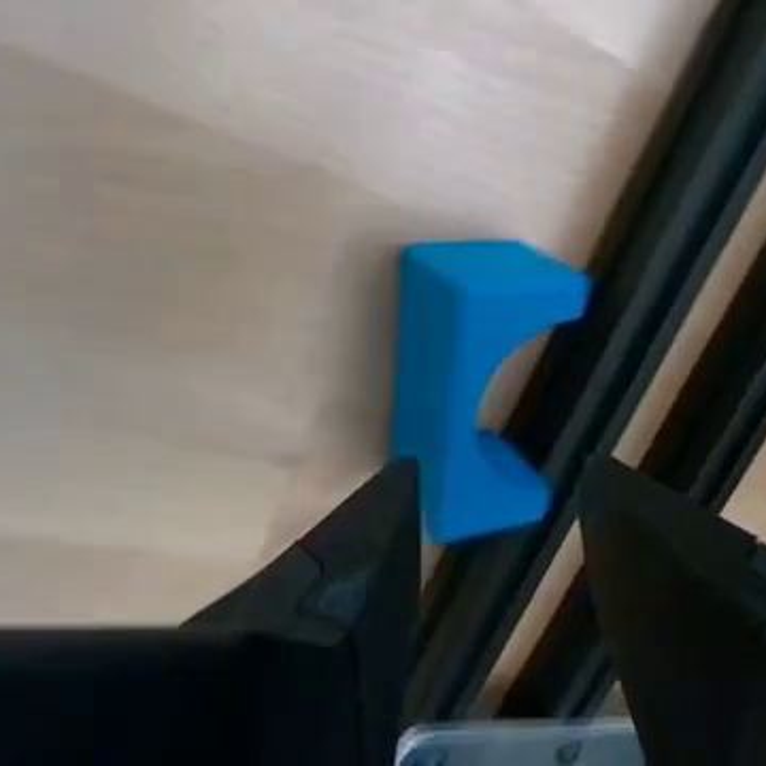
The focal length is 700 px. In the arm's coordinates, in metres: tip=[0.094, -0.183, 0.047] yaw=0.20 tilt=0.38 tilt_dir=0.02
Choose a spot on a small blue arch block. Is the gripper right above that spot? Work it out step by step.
Small blue arch block: pixel (475, 384)
Where the gripper would land: (375, 351)
Offset right in the picture ≈ 0.015 m
Offset up in the picture ≈ 0.001 m
Picture right, in the arm's axes = (cos(yaw), sin(yaw)) = (cos(0.20), sin(0.20)) = (0.980, 0.199)
Picture up, in the arm's axes = (-sin(yaw), cos(yaw)) = (-0.199, 0.980)
Move = offset right * picture right + offset up * picture up = 0.015 * (0.980, 0.199) + 0.001 * (-0.199, 0.980) = (0.015, 0.004) m
New position = tip + move = (0.094, -0.183) + (0.015, 0.004) = (0.109, -0.179) m
Distance to move = sqrt(0.015^2 + 0.004^2) = 0.016 m
Lined up (within 0.02 m)? 0.016 < 0.02, so yes
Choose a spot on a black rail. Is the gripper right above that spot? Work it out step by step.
Black rail: pixel (650, 292)
Where the gripper would land: (375, 351)
Offset right in the picture ≈ 0.069 m
Offset up in the picture ≈ 0.012 m
Picture right, in the arm's axes = (cos(yaw), sin(yaw)) = (cos(0.20), sin(0.20)) = (0.980, 0.199)
Picture up, in the arm's axes = (-sin(yaw), cos(yaw)) = (-0.199, 0.980)
Move = offset right * picture right + offset up * picture up = 0.069 * (0.980, 0.199) + 0.012 * (-0.199, 0.980) = (0.065, 0.025) m
New position = tip + move = (0.094, -0.183) + (0.065, 0.025) = (0.159, -0.158) m
Distance to move = sqrt(0.065^2 + 0.025^2) = 0.070 m
Lined up (within 0.02 m)? 0.070 >= 0.02, so no
